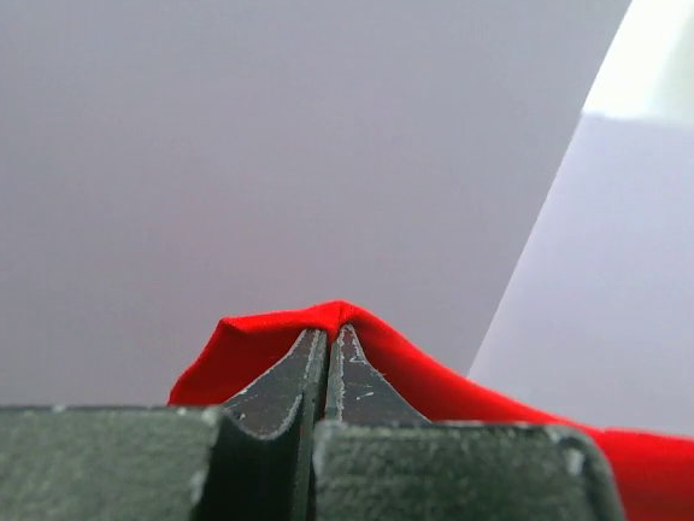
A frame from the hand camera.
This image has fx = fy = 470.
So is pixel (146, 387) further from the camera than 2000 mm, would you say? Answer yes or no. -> No
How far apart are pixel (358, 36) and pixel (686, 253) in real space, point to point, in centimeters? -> 61.4
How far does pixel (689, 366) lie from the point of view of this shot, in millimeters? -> 719
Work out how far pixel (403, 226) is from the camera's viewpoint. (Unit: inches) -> 31.9
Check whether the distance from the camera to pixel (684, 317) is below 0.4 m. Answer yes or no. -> No
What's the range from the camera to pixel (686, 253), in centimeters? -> 74.5
